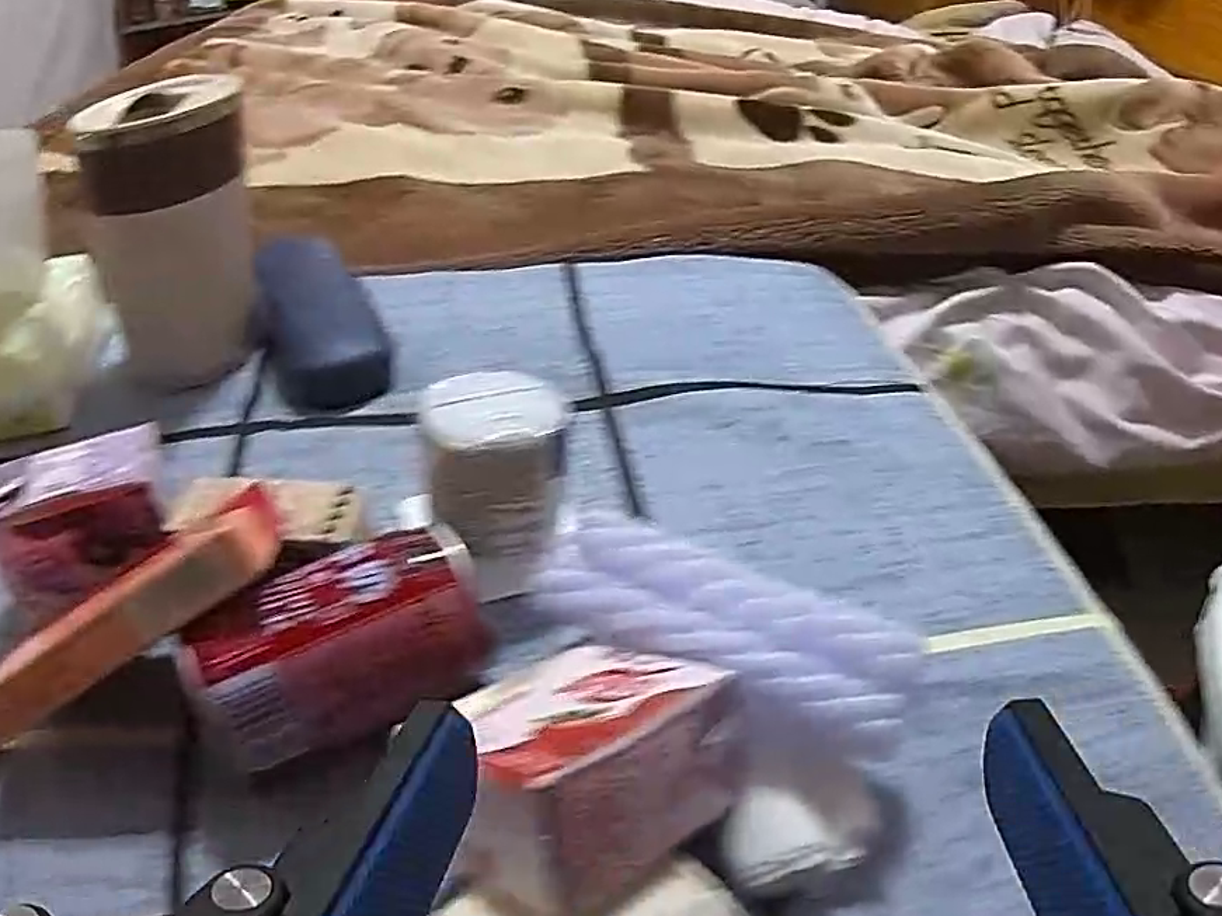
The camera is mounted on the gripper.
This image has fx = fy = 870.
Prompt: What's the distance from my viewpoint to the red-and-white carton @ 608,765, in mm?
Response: 171

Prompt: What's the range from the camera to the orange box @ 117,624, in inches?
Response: 7.0

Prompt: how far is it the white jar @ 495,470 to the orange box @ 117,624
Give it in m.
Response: 0.124

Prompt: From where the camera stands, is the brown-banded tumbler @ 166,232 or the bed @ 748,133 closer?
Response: brown-banded tumbler

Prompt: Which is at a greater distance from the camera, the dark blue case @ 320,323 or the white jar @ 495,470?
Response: dark blue case

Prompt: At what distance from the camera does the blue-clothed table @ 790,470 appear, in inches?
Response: 13.7

